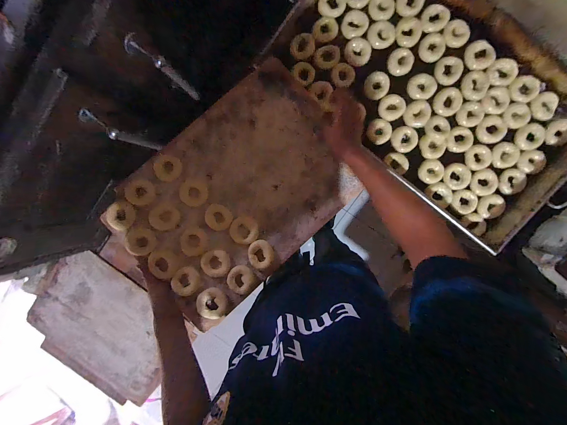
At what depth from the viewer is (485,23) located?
2.178ft

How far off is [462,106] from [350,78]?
1.117ft

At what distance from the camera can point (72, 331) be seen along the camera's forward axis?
3.287 ft

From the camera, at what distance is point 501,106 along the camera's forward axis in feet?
2.306

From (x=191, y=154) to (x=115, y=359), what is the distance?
94.3cm

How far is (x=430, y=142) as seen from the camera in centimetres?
72.9

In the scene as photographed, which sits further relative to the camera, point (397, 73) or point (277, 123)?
point (397, 73)

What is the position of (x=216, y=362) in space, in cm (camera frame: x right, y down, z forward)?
(-16.0, 35.9, 58.0)

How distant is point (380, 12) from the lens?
0.708m

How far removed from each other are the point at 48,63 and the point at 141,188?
28.2 cm

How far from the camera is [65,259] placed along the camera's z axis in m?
0.946

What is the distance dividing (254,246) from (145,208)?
0.959 ft

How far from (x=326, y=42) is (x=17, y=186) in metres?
0.857

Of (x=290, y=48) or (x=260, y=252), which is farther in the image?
(x=290, y=48)

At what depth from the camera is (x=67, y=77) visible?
19.10 inches

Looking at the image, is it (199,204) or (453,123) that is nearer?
(199,204)

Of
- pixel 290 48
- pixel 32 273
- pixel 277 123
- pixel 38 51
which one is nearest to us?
pixel 38 51

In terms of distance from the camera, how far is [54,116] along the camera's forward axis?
50.5 cm

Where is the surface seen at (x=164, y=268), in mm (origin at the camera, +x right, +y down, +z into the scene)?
(-295, 140, 605)

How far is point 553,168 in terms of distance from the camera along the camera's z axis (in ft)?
2.188

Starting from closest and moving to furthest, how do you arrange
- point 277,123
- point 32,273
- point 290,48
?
point 277,123, point 290,48, point 32,273

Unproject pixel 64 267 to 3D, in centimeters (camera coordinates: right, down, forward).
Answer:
(-85.3, 21.4, 94.7)

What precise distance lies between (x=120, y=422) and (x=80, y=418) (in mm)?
243
